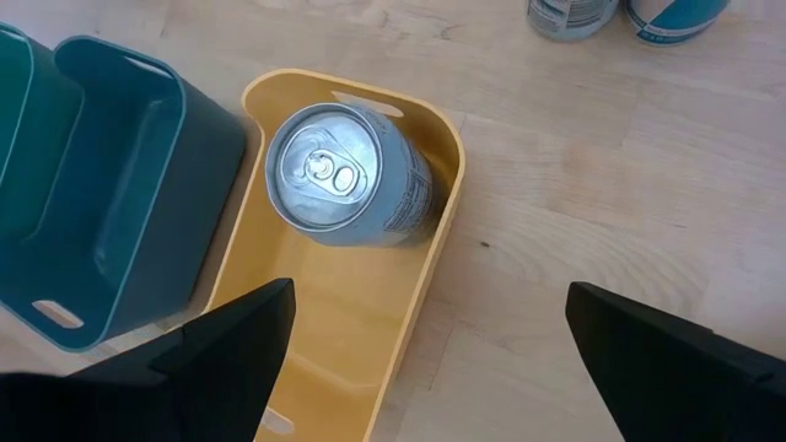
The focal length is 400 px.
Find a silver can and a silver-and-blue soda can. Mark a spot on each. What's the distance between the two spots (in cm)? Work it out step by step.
Silver can: pixel (348, 173), depth ≈ 16.2 cm
Silver-and-blue soda can: pixel (669, 20), depth ≈ 21.8 cm
Gap across the image ≈ 19.5 cm
Depth gap = 21.8 - 16.2 = 5.6 cm
Total distance = sqrt(gap across the image^2 + depth gap^2) = sqrt(19.5^2 + 5.6^2) = 20.3 cm
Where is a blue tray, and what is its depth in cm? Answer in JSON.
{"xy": [105, 265], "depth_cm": 35.8}
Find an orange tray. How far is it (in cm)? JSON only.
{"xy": [361, 284], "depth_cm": 28.6}
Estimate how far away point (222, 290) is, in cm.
26.9
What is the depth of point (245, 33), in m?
0.34
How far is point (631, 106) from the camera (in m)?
0.24
